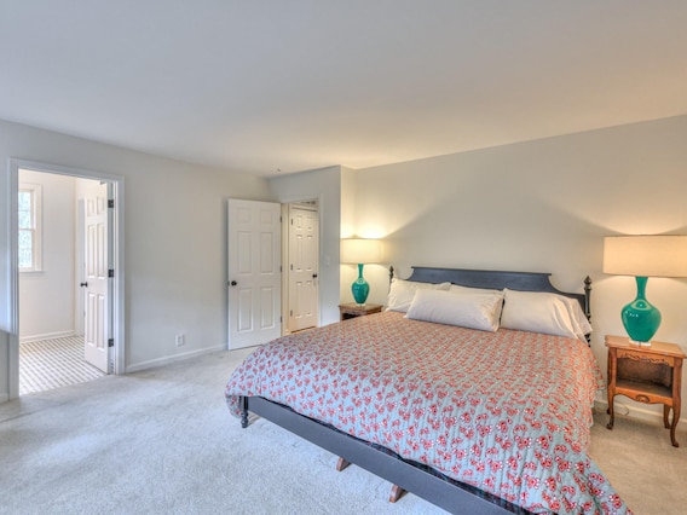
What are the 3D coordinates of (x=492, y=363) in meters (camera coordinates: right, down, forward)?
(0.88, 0.62, 2.11)

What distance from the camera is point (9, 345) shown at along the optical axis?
2931 millimetres

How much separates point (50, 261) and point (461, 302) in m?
5.62

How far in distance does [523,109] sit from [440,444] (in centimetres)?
234

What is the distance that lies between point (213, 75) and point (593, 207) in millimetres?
3140

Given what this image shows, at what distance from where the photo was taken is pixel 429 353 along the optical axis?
228cm

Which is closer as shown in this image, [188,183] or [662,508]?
[662,508]

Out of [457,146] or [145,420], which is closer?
[145,420]

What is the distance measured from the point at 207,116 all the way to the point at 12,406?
2847mm

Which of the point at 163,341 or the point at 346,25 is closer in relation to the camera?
the point at 346,25

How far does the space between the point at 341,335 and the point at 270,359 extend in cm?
58

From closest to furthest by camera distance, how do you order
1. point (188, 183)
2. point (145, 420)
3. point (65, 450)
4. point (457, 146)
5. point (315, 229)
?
1. point (65, 450)
2. point (145, 420)
3. point (457, 146)
4. point (188, 183)
5. point (315, 229)

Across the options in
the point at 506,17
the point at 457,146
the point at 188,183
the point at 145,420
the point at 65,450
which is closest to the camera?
the point at 506,17

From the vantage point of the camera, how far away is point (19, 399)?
3.01 metres

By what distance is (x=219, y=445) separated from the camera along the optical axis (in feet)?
7.79

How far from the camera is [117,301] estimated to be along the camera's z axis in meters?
3.62

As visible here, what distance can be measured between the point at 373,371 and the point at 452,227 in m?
2.32

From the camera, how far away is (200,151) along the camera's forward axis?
3.76 meters

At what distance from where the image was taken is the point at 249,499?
1867 mm

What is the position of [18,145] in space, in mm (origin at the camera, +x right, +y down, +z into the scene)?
(-2745, -945, 2960)

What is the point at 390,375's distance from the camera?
6.29 ft

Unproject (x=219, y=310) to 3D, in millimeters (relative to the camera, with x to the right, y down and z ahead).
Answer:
(-1605, 680, 4568)

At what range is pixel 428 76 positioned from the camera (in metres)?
2.12
